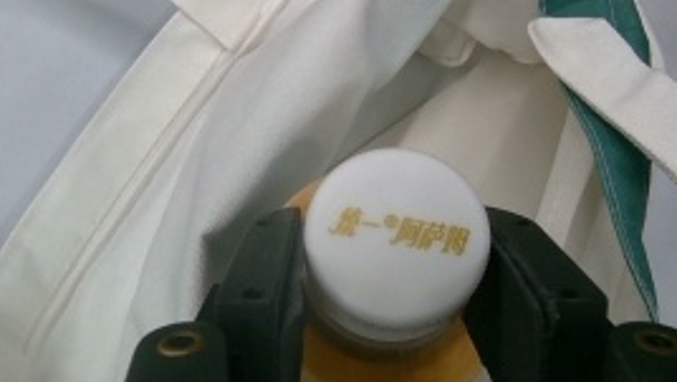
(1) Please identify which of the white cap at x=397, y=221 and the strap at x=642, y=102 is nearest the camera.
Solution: white cap
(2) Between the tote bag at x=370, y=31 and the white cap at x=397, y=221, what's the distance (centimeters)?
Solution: 13
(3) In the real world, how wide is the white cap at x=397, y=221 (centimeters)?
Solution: 3
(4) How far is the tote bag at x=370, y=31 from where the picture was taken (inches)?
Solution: 8
